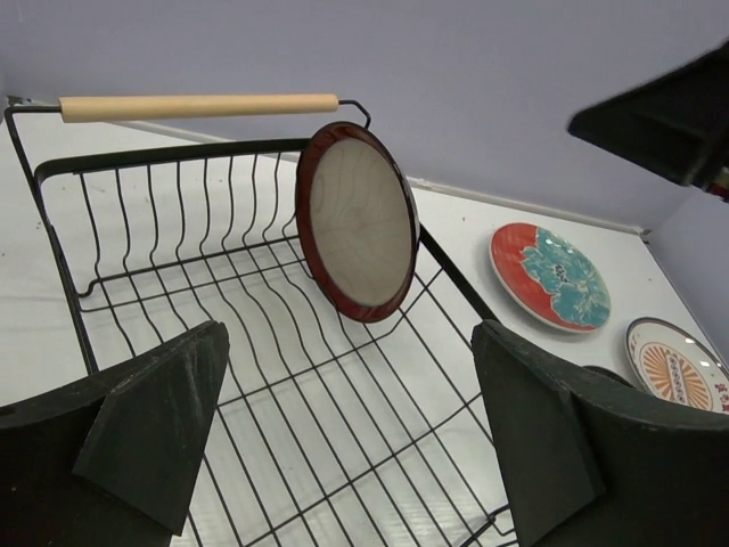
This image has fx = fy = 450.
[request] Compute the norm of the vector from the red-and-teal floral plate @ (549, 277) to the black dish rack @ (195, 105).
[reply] 0.566 m.
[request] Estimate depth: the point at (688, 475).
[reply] 0.052 m.
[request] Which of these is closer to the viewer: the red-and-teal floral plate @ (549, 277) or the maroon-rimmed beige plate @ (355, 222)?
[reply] The maroon-rimmed beige plate.
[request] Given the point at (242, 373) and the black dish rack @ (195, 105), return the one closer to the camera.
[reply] The black dish rack @ (195, 105).
